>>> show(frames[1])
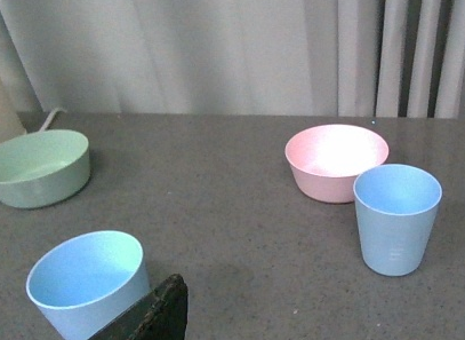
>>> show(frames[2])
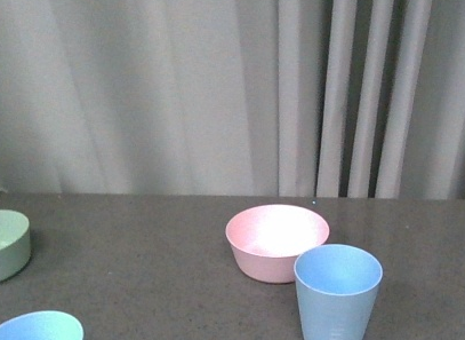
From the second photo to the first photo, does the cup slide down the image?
No.
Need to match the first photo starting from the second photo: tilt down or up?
Down.
